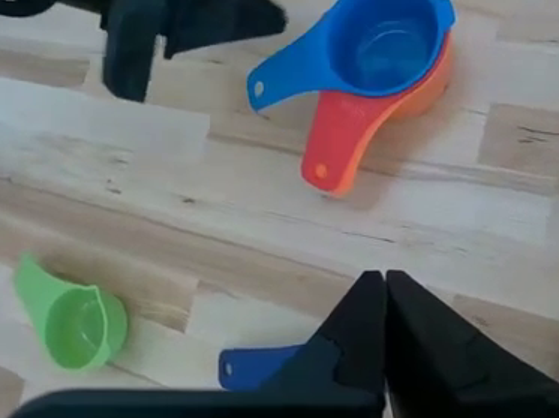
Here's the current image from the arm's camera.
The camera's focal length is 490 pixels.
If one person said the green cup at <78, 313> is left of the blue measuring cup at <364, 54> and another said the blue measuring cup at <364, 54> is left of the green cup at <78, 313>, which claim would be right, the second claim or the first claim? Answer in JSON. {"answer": "the first claim"}
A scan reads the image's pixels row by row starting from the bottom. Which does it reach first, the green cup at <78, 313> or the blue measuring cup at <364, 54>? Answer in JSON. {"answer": "the green cup"}
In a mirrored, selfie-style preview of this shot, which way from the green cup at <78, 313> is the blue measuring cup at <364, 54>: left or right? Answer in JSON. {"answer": "left"}
